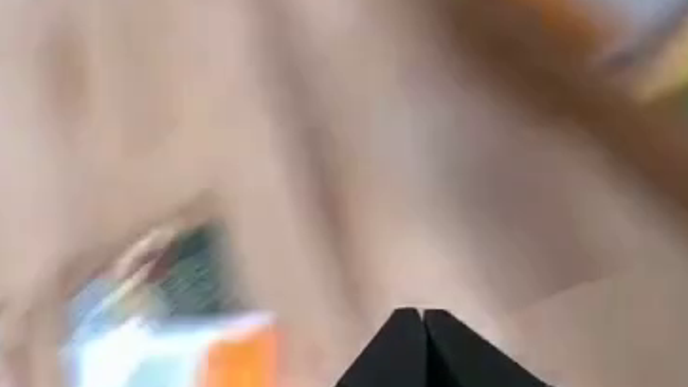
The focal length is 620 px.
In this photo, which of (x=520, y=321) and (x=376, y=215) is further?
(x=376, y=215)

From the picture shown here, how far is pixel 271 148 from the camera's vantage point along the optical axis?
0.783 feet

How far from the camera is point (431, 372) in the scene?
83mm

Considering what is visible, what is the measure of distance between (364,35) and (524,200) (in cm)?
9.2

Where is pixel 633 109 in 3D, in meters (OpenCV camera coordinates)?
(0.077, -0.022, 0.160)

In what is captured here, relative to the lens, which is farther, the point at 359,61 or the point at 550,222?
the point at 359,61

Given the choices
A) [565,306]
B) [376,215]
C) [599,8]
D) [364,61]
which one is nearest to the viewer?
[599,8]

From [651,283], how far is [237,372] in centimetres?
13.5

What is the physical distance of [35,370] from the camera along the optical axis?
242 mm

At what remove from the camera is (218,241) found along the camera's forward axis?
0.762 feet

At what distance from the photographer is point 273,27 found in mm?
259

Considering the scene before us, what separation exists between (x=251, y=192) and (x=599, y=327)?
13.1 centimetres

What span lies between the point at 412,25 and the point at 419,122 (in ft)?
0.14

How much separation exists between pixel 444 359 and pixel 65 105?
25.6cm

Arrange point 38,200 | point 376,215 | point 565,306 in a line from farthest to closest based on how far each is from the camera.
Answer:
point 38,200 > point 376,215 > point 565,306

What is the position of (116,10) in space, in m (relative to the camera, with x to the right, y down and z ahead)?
(-0.106, -0.085, 0.296)

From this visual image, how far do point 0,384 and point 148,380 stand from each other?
7.2 cm

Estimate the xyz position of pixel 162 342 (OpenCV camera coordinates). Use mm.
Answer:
(-65, 54, 221)

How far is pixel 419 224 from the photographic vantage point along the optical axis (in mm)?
206

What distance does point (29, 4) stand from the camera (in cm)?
32.1

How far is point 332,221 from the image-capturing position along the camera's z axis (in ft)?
0.72

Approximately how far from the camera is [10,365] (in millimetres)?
246
